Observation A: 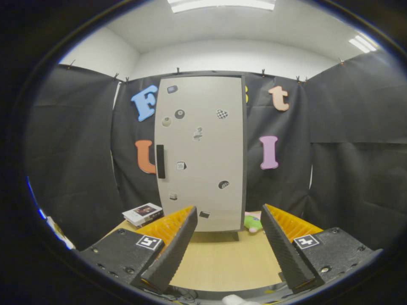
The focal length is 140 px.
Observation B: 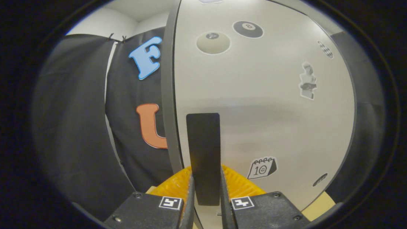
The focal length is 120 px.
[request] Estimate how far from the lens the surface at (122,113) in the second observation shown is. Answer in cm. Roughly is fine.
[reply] about 64 centimetres
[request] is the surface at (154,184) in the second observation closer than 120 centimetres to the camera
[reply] yes
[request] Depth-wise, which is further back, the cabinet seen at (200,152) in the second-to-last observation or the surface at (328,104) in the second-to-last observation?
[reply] the surface at (328,104) in the second-to-last observation
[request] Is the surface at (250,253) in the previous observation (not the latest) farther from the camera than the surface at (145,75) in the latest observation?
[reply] no
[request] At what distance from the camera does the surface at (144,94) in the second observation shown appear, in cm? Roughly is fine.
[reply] about 65 centimetres
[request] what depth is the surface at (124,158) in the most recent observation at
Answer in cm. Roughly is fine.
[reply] about 64 centimetres
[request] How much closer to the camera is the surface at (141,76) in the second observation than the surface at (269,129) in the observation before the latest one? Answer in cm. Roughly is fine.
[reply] 38 centimetres
